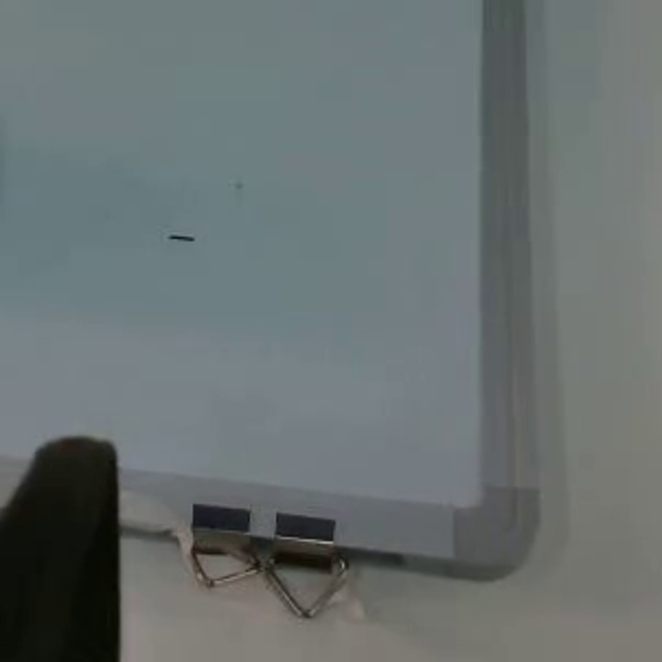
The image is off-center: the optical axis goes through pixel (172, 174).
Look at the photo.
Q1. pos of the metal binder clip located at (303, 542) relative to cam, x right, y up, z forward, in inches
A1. (1.5, -4.2, 15.4)

